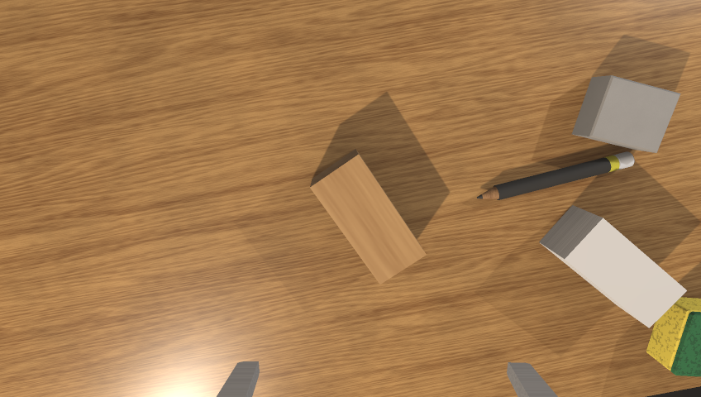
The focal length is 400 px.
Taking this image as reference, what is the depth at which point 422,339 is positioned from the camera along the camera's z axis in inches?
15.36

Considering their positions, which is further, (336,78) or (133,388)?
(133,388)

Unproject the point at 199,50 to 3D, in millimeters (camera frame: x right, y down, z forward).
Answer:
(-122, -119, 319)

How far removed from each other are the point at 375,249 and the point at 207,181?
0.513 feet

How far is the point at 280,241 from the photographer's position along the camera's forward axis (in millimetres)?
359

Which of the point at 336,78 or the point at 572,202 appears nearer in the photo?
the point at 336,78

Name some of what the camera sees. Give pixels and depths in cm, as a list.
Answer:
- marker (559,176): 34.4 cm
- block (367,217): 31.9 cm

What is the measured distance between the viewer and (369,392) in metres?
0.401

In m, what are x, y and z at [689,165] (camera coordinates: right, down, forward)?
(0.310, -0.030, 0.361)

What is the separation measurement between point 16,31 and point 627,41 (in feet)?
1.621

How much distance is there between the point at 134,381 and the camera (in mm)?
386

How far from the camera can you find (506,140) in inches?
13.69

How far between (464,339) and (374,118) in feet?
0.769

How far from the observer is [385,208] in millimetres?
318

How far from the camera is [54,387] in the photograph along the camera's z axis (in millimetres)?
383

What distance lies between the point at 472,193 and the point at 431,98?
93 mm

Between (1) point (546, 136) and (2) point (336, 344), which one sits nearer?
(1) point (546, 136)

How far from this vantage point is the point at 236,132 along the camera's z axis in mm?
335
